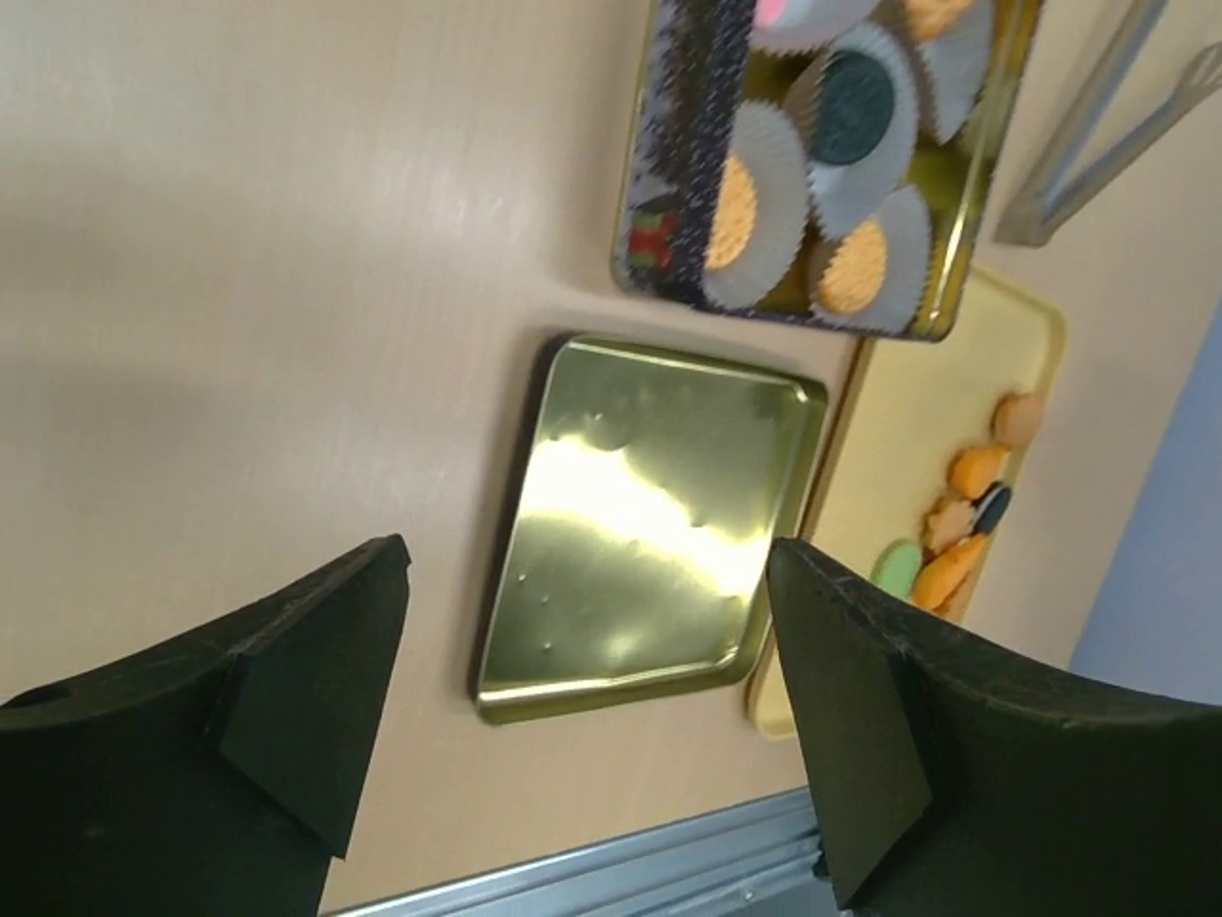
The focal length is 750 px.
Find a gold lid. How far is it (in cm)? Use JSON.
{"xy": [640, 526], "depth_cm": 35.5}
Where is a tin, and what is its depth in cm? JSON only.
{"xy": [678, 134], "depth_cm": 26.3}
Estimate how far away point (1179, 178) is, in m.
0.573
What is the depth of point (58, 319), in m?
0.203
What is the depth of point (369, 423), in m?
0.263
